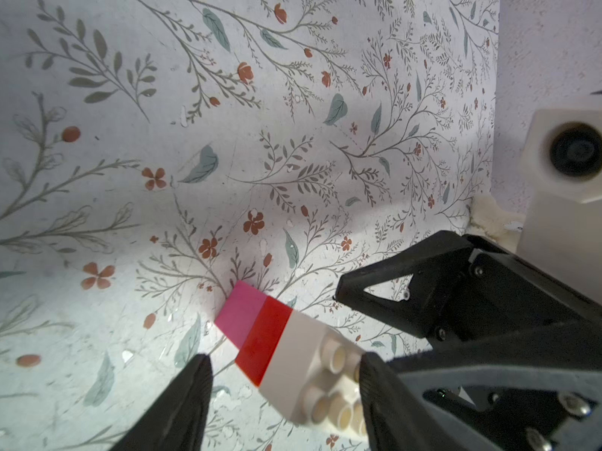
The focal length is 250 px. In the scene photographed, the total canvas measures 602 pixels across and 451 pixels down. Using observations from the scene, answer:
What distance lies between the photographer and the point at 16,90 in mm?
97

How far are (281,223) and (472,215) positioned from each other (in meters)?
0.415

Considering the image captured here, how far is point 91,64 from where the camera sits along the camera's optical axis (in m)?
0.114

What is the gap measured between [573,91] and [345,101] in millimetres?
508

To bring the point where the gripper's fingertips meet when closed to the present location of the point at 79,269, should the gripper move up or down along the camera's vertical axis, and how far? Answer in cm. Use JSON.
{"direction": "up", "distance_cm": 3.1}

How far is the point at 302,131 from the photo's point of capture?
0.200m

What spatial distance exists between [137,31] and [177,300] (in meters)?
0.136

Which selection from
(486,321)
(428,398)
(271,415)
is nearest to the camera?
(428,398)

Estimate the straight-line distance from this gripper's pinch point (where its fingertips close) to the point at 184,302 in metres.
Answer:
0.084

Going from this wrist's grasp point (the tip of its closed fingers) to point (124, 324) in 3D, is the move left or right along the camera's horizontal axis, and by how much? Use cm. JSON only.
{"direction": "left", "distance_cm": 8.8}

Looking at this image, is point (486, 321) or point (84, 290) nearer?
point (84, 290)

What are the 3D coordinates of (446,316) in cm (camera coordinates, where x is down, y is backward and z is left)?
(5.2, -15.7, -8.8)

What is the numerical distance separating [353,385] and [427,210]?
307 mm

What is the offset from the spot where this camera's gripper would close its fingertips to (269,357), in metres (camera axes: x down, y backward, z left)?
(0.001, -0.009, 0.010)

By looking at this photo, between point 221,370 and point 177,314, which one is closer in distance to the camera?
point 177,314

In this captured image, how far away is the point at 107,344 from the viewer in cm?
12.3

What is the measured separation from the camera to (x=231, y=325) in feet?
0.485

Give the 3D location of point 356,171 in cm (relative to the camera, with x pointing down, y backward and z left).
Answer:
(-5.0, -24.7, -5.3)

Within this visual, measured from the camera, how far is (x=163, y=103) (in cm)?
13.5

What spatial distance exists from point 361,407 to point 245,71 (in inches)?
7.28

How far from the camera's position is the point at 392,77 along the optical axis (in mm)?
275

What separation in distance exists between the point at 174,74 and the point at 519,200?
0.664 m

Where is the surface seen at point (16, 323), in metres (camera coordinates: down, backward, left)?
(0.039, -0.102, 0.121)

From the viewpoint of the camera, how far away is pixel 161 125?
0.135m

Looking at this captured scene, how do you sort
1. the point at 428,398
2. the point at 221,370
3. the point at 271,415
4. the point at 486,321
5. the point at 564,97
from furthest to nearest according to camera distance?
the point at 564,97
the point at 271,415
the point at 221,370
the point at 486,321
the point at 428,398

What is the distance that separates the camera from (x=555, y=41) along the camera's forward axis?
0.464 metres

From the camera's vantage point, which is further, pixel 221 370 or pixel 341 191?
pixel 341 191
